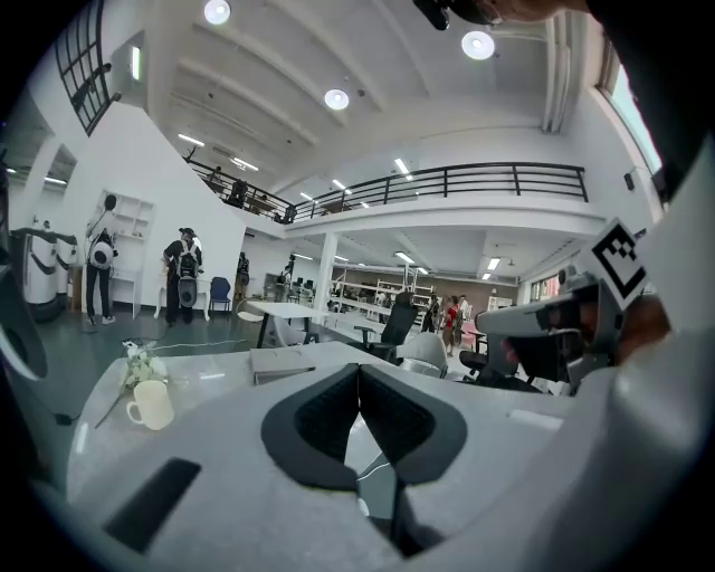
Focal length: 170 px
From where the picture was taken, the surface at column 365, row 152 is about 439 cm away.
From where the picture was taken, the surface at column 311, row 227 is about 483 cm away.
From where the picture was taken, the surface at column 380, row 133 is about 406 cm away.
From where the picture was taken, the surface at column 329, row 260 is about 424 cm away.
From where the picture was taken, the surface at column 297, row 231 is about 524 cm away.
